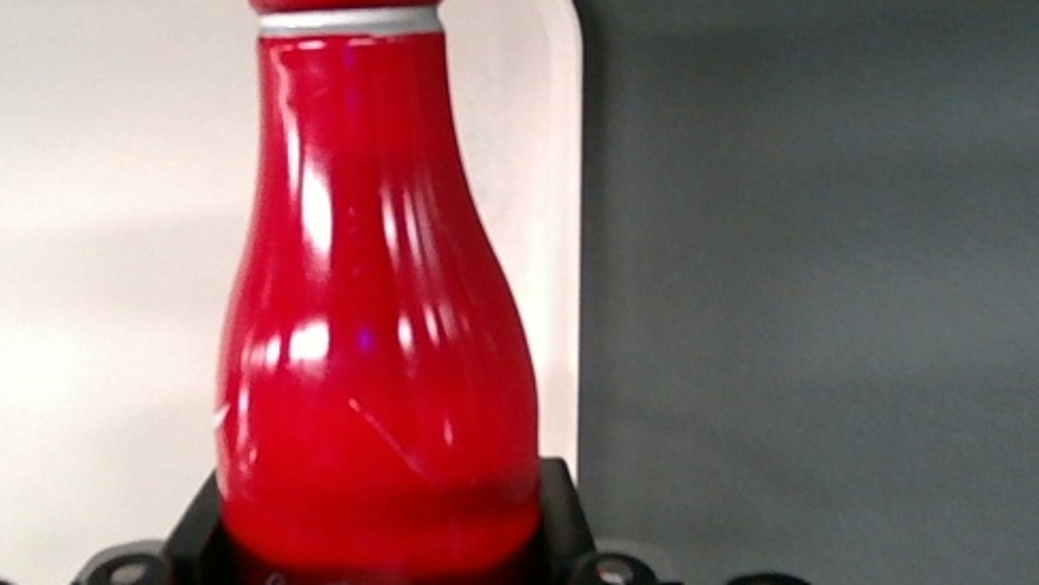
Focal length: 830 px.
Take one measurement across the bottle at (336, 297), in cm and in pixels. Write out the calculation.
Actual size ~ 4.1 cm
Endpoints: (231, 300), (510, 294)
Apparent size = sqrt((510 - 231)**2 + (300 - 294)**2) = 279 px
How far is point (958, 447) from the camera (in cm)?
23.9
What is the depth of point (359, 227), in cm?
11.1
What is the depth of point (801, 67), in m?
0.234
